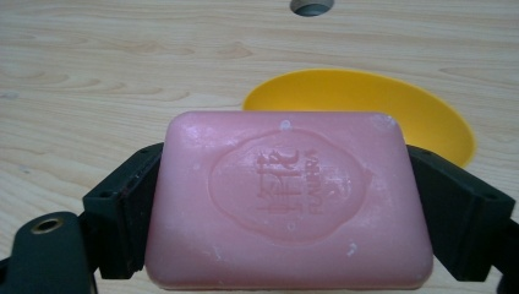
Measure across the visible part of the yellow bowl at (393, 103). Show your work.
True size ≈ 11.7 cm
Edge pixels: (268, 80), (473, 135)
Apparent size = sqrt((473 - 268)^2 + (135 - 80)^2) = 212 px
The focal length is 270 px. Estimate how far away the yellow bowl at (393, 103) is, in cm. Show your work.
Distance from the camera = focal length * true size / apparent size = 270 * 11.7 / 212 = 14.9 cm
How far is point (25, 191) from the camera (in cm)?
23.7
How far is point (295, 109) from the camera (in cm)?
18.3
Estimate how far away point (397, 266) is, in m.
0.066
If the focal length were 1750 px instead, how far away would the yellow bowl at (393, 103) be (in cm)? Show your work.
Distance from the camera = focal length * true size / apparent size = 1750 * 11.7 / 212 = 96.6 cm
